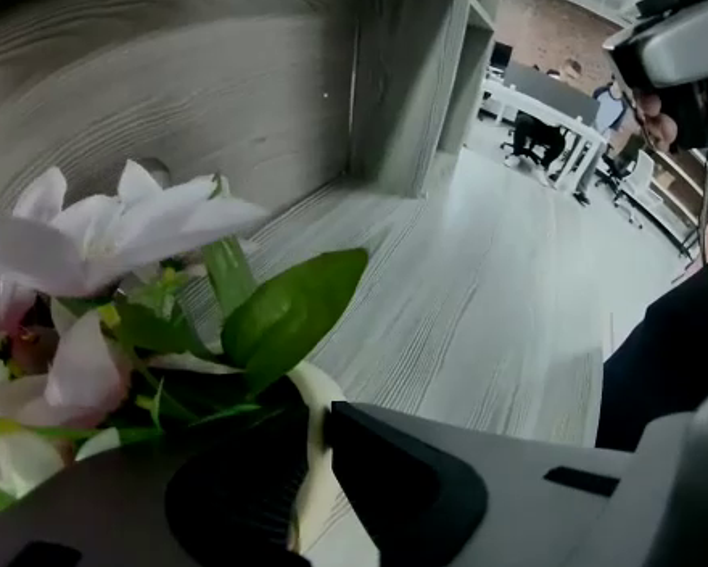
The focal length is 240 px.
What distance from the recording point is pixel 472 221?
1.144 feet

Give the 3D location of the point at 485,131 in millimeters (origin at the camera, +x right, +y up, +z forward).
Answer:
(1862, 2064, 2893)

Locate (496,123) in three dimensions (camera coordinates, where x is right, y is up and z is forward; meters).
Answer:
(2.263, 2.426, 3.151)

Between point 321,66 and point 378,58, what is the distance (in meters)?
0.080

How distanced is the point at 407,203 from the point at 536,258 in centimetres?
20.6

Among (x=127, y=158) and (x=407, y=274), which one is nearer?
(x=127, y=158)

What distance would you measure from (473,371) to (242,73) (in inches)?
13.45

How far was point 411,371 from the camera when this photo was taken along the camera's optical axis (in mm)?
204

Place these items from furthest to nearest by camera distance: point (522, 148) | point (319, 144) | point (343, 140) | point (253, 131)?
point (522, 148) → point (343, 140) → point (319, 144) → point (253, 131)

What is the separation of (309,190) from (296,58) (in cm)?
17.8

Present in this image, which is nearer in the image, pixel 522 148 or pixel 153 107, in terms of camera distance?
pixel 153 107

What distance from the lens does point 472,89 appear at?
1.290 ft

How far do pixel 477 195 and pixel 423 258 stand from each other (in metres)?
0.215

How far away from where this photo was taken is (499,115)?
2.989 meters

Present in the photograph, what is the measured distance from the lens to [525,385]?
0.674 feet

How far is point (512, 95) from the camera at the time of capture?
1.560 meters

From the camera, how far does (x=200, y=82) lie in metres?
0.136

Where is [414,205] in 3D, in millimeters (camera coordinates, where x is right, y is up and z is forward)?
(92, 116, 355)

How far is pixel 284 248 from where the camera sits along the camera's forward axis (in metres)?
0.272

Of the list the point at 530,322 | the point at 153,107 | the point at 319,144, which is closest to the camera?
the point at 153,107

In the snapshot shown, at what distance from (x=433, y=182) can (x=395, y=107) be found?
0.157 metres

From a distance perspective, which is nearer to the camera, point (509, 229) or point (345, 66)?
point (345, 66)

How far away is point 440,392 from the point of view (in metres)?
0.196
